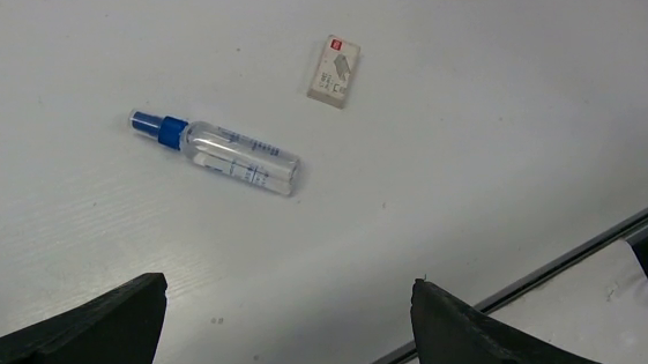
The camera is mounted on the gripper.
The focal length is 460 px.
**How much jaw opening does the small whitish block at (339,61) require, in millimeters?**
Approx. 29 mm.

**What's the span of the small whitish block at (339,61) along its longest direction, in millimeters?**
Approx. 55 mm.

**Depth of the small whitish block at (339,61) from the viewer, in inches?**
Approx. 14.7 in.

